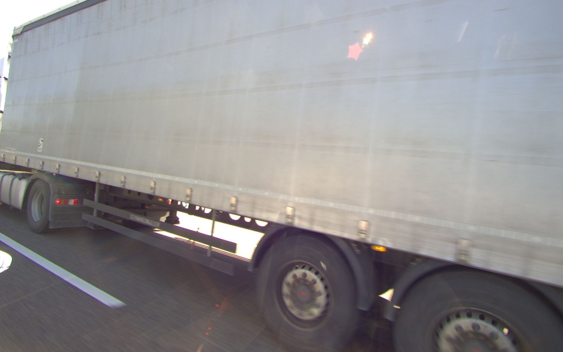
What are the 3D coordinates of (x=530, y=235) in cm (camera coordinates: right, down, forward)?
(143, 29, 167)

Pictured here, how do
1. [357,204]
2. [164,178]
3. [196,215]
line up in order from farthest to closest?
[196,215], [164,178], [357,204]

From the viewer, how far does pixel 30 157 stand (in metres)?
5.53

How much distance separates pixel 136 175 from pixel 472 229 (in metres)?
3.69

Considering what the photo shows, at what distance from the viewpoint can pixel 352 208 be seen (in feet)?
7.13

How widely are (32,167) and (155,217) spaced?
256 centimetres

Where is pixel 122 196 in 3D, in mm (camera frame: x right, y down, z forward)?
(-2878, 212, 5196)

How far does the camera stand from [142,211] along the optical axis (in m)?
5.08

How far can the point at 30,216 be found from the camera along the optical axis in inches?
225

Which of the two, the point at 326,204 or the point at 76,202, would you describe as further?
the point at 76,202

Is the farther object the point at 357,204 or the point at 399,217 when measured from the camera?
the point at 357,204

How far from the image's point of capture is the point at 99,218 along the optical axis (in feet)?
15.3

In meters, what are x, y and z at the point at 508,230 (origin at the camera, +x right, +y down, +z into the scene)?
(1.34, 0.27, 1.71)

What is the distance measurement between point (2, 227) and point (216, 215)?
16.2 ft

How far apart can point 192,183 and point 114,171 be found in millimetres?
1613

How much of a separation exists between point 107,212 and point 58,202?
899mm

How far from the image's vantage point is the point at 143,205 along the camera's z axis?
498cm

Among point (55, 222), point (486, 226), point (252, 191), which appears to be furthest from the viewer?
point (55, 222)

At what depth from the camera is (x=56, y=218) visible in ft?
16.3

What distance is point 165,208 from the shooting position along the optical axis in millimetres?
4354

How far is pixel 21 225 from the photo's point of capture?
5.90 m

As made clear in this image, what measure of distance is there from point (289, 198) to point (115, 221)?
376 centimetres

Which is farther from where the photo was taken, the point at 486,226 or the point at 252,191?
the point at 252,191
